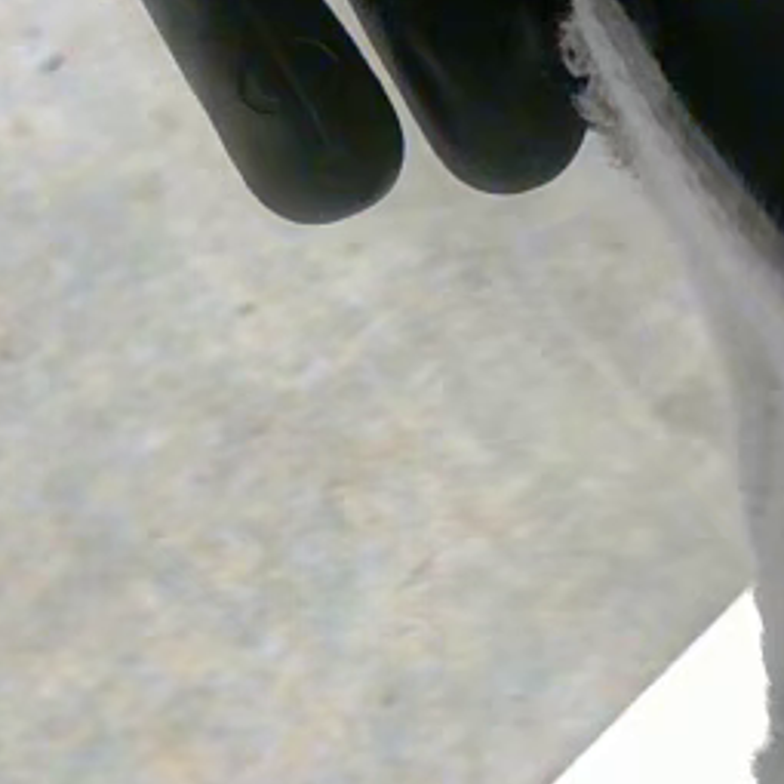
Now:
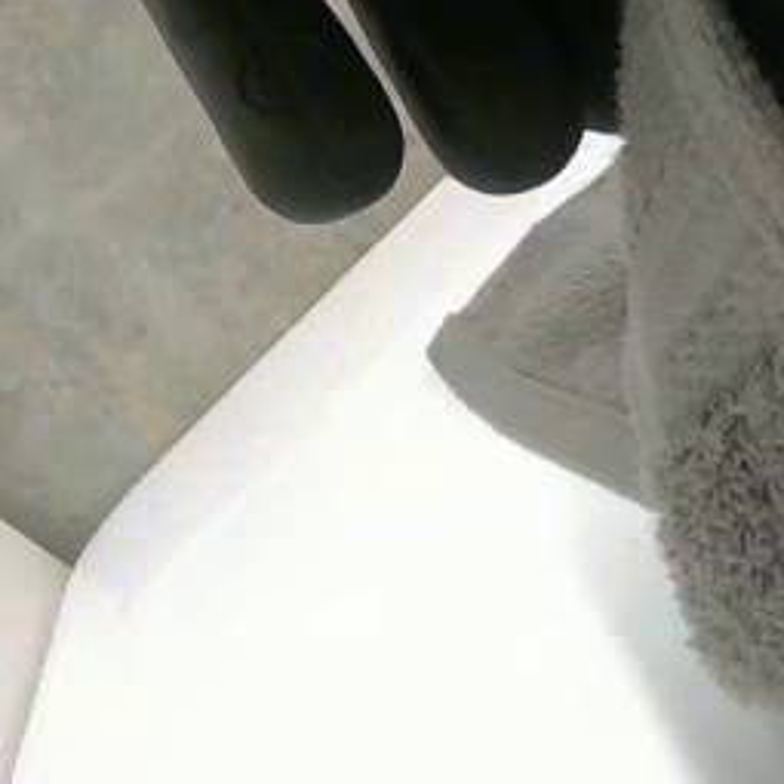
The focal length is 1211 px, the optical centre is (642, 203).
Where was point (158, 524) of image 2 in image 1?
out of view
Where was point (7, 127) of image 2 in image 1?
out of view
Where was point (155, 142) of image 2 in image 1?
out of view
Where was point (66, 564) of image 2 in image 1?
out of view
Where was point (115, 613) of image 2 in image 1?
out of view
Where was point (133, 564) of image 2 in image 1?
out of view
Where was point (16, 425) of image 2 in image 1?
out of view
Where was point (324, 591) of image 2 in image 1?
out of view
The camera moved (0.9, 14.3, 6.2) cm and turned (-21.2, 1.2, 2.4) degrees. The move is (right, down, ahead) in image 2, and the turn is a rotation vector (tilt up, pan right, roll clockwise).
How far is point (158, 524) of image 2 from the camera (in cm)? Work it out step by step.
Same point in image 1: out of view, so can't triangulate
Estimated depth ≈ 57.3 cm
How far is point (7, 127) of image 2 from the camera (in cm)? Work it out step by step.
Same point in image 1: out of view, so can't triangulate
Estimated depth ≈ 60.4 cm
